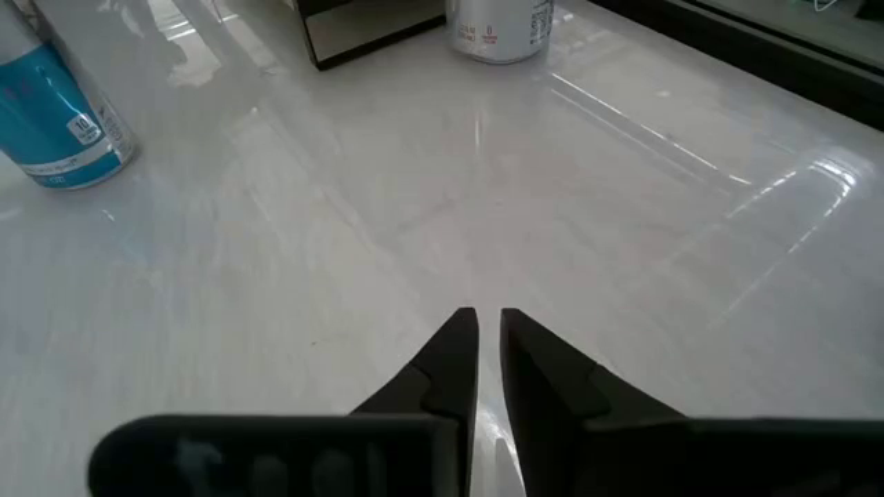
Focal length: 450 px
Please report the distance between the fingertips and the can located at (499, 28).
=> That's about 21.5 centimetres.
